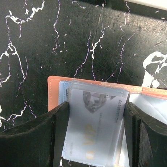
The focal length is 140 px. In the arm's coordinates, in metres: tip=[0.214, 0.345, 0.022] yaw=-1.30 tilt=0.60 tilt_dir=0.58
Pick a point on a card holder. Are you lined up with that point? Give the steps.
Card holder: at (162, 95)
Spot straight below the gripper: (96, 104)
Error right in the image ≈ 0.067 m
Error up in the image ≈ 0.012 m
Image right, in the arm's axes = (cos(yaw), sin(yaw)) = (cos(-1.30), sin(-1.30)) = (0.267, -0.964)
Image up, in the arm's axes = (-sin(yaw), cos(yaw)) = (0.964, 0.267)
Move = error right × image right + error up × image up = 0.067 × (0.267, -0.964) + 0.012 × (0.964, 0.267) = (0.029, -0.061) m
Target = tip + move = (0.214, 0.345) + (0.029, -0.061) = (0.243, 0.284) m
Length of the move = √(0.029² + (-0.061)²) = 0.068 m
Lined up (within 0.02 m)? 0.068 ≥ 0.02, so no
